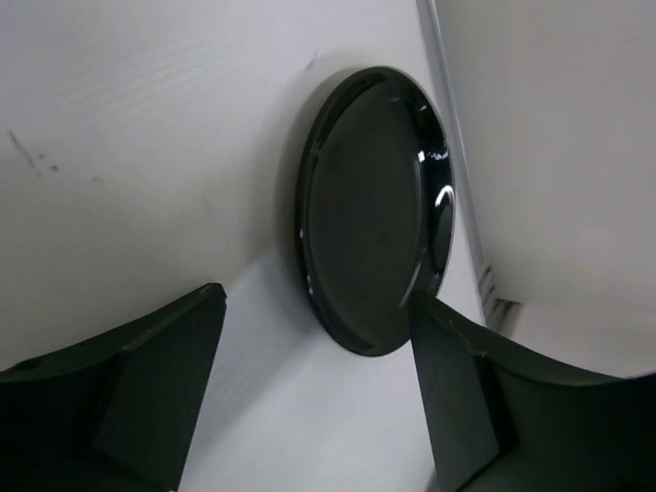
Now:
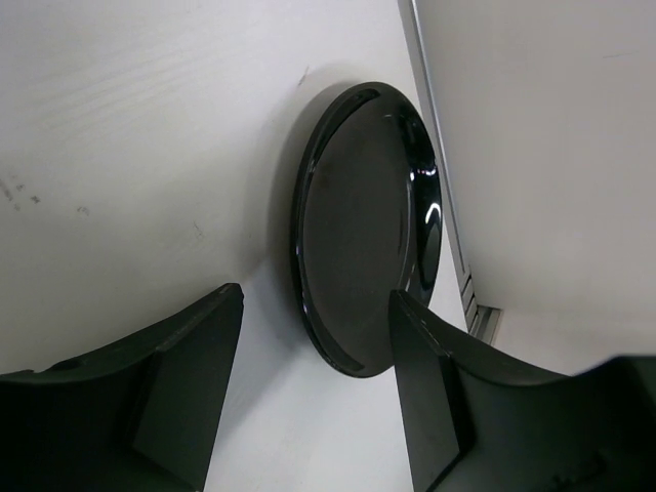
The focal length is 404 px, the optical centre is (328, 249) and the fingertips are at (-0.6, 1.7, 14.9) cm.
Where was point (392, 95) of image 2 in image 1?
[399, 79]
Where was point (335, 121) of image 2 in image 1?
[341, 104]
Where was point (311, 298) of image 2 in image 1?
[318, 280]
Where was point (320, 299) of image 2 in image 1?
[327, 282]
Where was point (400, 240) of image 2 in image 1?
[410, 224]
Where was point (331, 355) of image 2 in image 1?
[340, 334]
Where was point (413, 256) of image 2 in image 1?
[424, 242]
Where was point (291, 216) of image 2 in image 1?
[295, 202]
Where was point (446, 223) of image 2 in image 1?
[462, 212]
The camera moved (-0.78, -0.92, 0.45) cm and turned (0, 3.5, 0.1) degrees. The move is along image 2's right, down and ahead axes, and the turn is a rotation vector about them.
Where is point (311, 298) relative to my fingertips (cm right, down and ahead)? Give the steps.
Match in image 1: (318, 280)
Lens distortion: small
Without the rotation = (318, 280) rotated by (0, -3.5, -0.1) degrees = (293, 280)
Parallax in x = 293 - 311 = -18 px
Pixels from centre = 293 - 328 = -35 px
Depth = (focal length * move right - pixels from centre * move ahead) / parallax = (404 * (-0.78) - (-35) * 0.45) / (-18) = (-315.12 - (-15.75)) / (-18) = -299.37 / (-18) = 16.6 cm
Right of the camera = (x - centre x) * depth / focal length = (311 - 328) * 16.6 / 404 = -0.7 cm
Down from the camera = (y - centre y) * depth / focal length = (298 - 249) * 16.6 / 404 = 2.0 cm
From the fingertips = (right, down, depth) - fingertips = (-0.7, 2.0, 16.6) - (-0.6, 1.7, 14.9) = (-0.1, 0.3, 1.7) cm
If I closed now, would that point be between the fingertips? maybe
